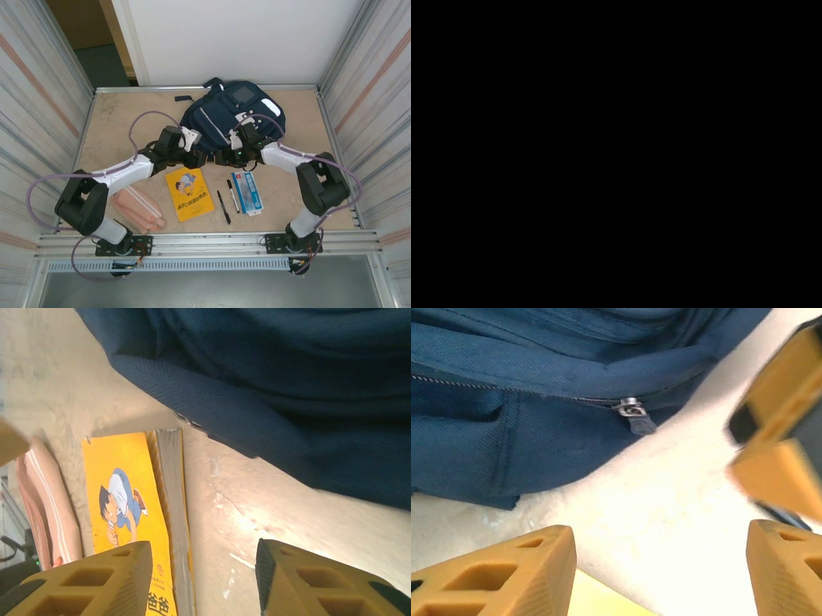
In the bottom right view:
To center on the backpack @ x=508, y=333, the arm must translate left.
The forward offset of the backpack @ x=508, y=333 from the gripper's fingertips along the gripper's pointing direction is 6.6 centimetres.
